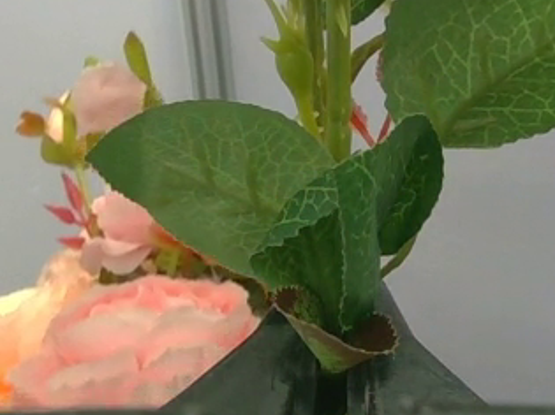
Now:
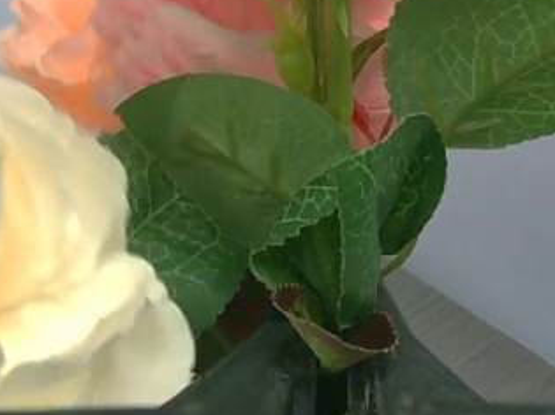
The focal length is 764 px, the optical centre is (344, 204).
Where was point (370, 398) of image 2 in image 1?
on the gripper
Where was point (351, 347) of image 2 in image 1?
on the gripper
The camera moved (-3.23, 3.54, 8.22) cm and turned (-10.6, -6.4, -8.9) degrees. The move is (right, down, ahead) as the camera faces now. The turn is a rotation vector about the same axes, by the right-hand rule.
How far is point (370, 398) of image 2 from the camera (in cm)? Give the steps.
In image 1: it moves with the camera, so can't triangulate
Estimated depth ~ 8.5 cm
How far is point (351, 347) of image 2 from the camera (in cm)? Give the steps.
In image 1: it moves with the camera, so can't triangulate
Estimated depth ~ 10.0 cm
